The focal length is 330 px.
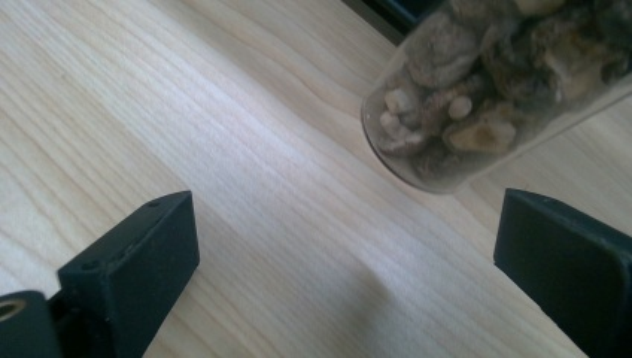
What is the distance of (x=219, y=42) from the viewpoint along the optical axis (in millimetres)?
138

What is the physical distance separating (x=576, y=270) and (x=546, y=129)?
4.8 centimetres

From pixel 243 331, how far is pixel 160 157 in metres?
0.06

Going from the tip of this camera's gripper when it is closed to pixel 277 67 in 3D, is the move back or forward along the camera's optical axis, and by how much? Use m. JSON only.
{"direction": "forward", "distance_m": 0.030}

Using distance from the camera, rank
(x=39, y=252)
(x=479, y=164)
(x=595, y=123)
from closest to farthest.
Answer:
1. (x=39, y=252)
2. (x=479, y=164)
3. (x=595, y=123)

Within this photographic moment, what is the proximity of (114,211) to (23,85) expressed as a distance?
0.169 feet

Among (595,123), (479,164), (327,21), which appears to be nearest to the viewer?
(479,164)

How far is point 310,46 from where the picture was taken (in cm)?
15.5

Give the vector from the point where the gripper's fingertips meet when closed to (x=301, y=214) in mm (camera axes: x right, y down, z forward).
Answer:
(-14, 7, 8)

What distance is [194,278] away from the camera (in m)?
0.10

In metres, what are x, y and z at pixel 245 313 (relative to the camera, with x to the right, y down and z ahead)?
(-0.022, 0.043, 0.101)

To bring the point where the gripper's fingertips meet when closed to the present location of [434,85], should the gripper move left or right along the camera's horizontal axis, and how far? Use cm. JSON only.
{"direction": "right", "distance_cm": 3.0}

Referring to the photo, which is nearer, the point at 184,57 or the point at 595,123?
the point at 184,57

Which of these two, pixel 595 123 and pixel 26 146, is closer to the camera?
pixel 26 146

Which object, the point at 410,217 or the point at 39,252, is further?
the point at 410,217

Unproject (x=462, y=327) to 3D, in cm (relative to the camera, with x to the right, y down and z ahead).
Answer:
(5.7, 5.7, 12.3)

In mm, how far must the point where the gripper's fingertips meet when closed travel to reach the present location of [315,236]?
18

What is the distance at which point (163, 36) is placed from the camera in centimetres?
13.0

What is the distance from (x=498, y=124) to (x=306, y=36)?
3.86 inches

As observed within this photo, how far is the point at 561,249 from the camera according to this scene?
7.2 cm

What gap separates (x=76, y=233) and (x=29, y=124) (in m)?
0.04

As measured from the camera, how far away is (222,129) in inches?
4.82

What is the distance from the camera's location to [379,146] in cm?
13.9

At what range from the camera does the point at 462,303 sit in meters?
0.13

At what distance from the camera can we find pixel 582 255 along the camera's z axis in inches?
2.65

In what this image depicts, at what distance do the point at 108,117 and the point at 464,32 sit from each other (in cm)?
11.7

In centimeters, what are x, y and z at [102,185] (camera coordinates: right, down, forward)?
(-6.7, 0.2, 10.1)
